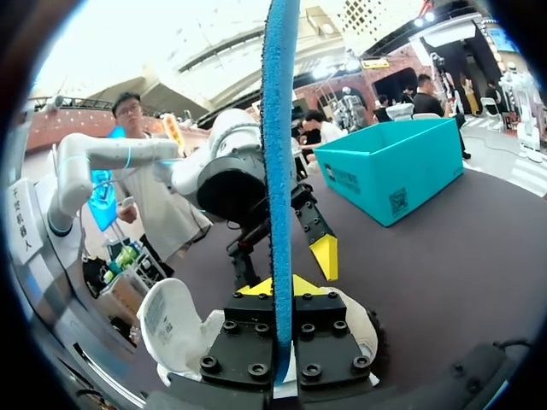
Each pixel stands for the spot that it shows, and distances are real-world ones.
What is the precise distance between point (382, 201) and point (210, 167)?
0.271 meters

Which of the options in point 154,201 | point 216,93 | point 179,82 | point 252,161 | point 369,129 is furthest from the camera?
point 216,93

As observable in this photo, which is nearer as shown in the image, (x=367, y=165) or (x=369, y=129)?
(x=367, y=165)

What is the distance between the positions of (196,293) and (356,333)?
0.421 metres

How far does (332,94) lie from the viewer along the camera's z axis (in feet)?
18.898

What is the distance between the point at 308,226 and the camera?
166mm

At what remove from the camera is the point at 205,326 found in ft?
0.428

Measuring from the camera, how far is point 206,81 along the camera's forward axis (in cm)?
482.5

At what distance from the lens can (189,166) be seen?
30.9 centimetres

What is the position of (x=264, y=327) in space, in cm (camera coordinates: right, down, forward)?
(-0.9, 4.9, 6.3)

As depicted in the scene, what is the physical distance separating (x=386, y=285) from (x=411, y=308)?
0.175ft

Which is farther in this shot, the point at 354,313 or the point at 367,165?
the point at 367,165

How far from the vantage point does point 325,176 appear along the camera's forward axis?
59.1cm

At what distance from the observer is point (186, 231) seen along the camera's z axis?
0.847 m

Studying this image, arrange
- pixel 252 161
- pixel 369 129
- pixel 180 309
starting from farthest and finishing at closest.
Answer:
pixel 369 129 → pixel 252 161 → pixel 180 309

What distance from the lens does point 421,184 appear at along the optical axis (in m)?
0.273

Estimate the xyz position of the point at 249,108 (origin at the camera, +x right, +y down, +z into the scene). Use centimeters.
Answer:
(-147.8, -416.1, 645.4)

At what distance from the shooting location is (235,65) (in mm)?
4686

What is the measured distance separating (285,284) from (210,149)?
30.4 centimetres

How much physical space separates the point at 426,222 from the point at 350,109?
4602mm

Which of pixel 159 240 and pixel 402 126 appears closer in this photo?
pixel 402 126

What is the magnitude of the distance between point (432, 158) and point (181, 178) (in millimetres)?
500

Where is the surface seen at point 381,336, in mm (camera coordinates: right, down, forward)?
(105, 139, 141)
